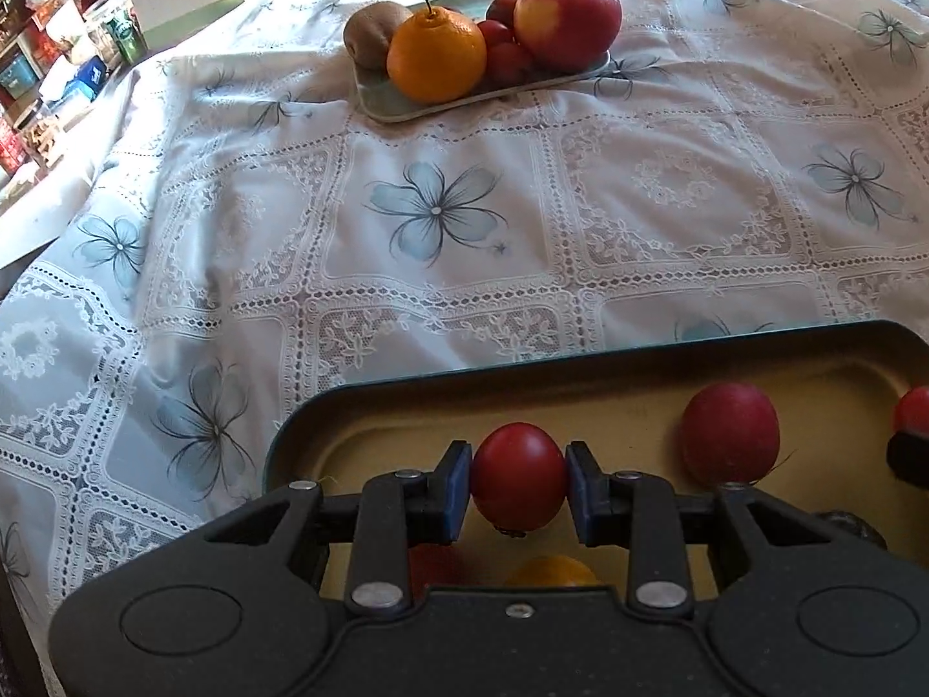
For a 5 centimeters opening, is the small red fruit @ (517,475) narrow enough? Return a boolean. True
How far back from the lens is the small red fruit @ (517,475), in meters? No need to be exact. The depth is 0.13 meters.
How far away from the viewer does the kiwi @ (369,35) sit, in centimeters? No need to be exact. The kiwi @ (369,35) sits about 29 centimeters away.
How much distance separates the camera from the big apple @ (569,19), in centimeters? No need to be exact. Around 26 centimeters.
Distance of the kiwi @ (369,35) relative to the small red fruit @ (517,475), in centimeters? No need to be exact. I'd say 32 centimeters.
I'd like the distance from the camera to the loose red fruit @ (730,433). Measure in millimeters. Roughly 164 millimeters.
